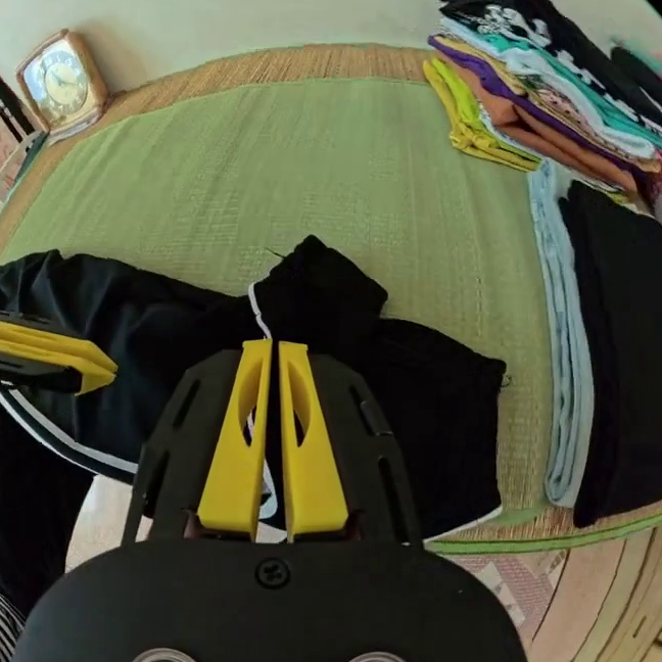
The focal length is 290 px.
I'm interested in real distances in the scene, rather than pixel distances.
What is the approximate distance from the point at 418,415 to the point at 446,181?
0.921 ft

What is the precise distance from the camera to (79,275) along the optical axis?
0.262 meters

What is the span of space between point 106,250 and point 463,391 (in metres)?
0.471

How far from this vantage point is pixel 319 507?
0.197 feet

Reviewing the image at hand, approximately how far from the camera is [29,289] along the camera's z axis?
0.266 meters

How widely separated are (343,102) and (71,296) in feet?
1.646

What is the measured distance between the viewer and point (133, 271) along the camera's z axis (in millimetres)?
260

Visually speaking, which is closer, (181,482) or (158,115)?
(181,482)

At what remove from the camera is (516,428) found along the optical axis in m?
0.219

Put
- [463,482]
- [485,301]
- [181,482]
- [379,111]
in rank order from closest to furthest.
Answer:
[181,482], [463,482], [485,301], [379,111]

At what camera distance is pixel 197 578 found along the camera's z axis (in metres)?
0.036

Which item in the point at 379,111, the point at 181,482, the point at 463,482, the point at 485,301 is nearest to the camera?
the point at 181,482

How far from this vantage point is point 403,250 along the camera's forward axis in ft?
0.941

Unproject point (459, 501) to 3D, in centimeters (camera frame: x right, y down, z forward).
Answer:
(10.2, 12.3, 18.5)

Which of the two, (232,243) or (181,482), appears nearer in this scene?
(181,482)

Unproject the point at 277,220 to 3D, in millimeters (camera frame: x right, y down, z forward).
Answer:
(-57, -127, 312)

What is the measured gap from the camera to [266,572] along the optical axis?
0.042 meters

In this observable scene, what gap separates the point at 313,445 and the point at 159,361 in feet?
0.684

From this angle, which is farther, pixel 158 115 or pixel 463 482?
pixel 158 115

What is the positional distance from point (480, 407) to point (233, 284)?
0.256 meters

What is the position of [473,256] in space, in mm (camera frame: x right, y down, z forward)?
(150, -77, 281)

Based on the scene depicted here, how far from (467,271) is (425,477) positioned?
0.643 feet

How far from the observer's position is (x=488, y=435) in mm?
206
